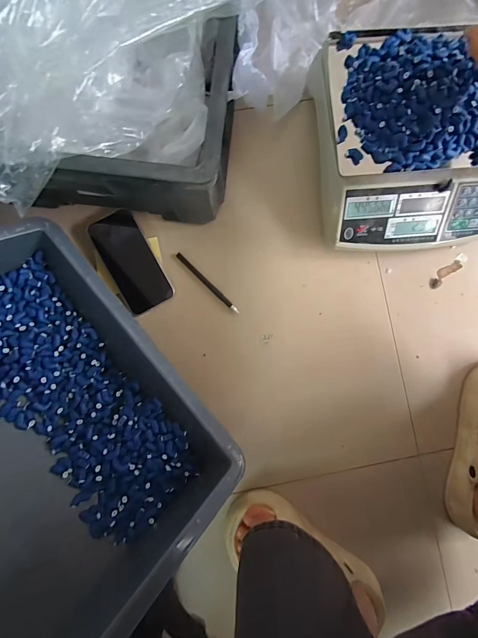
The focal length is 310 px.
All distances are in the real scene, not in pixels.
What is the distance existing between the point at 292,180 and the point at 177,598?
68.7 cm

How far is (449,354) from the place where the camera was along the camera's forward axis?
486 millimetres

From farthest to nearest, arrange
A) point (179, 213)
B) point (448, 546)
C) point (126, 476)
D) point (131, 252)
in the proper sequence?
point (131, 252), point (448, 546), point (179, 213), point (126, 476)

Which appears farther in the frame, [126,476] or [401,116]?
[126,476]

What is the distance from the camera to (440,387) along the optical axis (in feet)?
1.58

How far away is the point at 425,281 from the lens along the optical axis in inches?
19.22

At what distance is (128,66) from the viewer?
1.215 feet

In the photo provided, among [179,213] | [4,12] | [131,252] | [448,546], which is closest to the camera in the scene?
[4,12]

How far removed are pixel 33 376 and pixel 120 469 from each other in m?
0.17

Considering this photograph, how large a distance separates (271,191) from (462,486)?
550mm

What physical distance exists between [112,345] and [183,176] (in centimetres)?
25.6

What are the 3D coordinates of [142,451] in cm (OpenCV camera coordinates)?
(-12.7, 17.3, 43.0)

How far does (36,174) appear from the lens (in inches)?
12.31

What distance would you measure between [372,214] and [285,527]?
1.347ft

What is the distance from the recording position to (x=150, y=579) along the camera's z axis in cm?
31.7

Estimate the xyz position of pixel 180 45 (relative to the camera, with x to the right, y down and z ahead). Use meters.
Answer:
(-0.078, -0.367, 0.388)

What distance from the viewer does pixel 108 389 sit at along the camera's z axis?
448mm

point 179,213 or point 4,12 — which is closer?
point 4,12

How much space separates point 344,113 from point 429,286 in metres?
0.30

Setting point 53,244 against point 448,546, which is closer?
point 53,244

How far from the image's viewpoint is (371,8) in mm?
476

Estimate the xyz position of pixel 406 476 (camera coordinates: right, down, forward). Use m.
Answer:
(0.261, 0.241, 0.486)

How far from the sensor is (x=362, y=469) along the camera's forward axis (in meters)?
0.50
